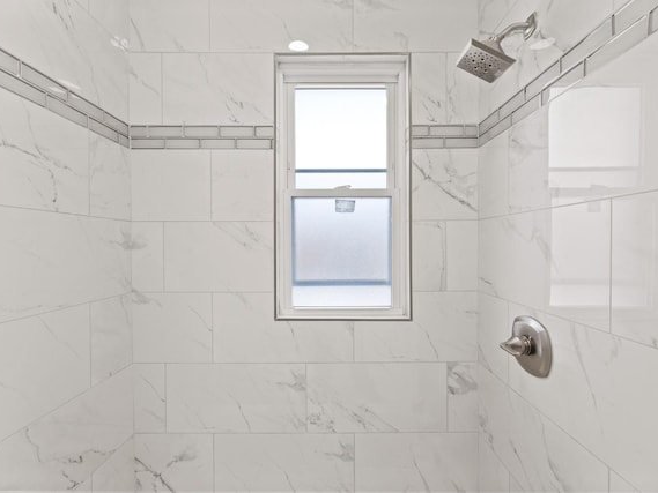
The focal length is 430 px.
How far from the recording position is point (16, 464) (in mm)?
1106

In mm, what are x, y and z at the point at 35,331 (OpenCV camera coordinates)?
(-790, 230, 1173)

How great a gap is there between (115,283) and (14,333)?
52 centimetres

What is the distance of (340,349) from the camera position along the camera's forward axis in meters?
1.75

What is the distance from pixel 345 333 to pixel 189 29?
4.50ft

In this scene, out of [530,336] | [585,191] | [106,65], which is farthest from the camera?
[106,65]

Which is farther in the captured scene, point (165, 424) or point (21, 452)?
point (165, 424)

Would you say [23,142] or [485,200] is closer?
[23,142]

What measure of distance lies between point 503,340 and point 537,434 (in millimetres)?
329

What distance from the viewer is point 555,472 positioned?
1.14 m

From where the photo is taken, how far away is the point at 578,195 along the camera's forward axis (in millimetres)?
1019

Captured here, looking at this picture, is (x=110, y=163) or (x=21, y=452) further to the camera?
(x=110, y=163)

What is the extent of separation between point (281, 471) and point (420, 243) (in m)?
1.09

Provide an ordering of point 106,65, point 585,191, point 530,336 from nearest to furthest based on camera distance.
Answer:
point 585,191 → point 530,336 → point 106,65

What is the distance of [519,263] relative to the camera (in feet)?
4.41

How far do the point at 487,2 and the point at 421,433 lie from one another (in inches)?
67.5

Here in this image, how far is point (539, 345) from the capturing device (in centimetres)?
119

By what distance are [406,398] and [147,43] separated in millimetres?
1769

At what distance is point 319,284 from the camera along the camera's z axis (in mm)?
1886

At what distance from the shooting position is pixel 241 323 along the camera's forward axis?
5.73 ft

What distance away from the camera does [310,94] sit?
188cm

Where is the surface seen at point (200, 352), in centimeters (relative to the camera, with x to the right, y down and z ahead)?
(-52, 43, 175)

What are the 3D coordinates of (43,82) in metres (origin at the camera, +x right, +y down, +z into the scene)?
(-0.80, -0.46, 1.22)
